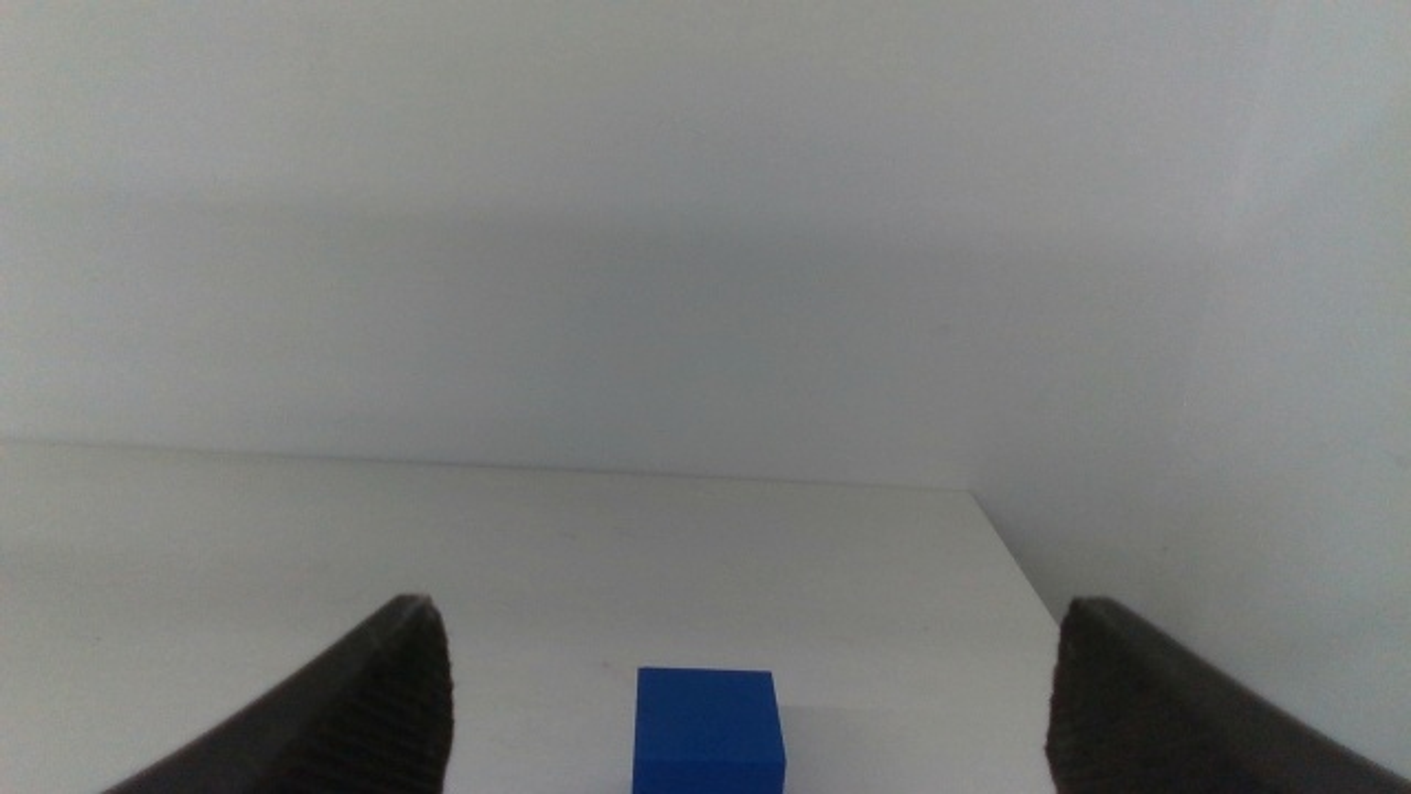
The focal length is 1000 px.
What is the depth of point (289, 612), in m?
0.479
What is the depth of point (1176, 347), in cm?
66.1
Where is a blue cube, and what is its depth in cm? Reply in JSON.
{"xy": [706, 728], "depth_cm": 34.0}
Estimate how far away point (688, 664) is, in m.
0.461
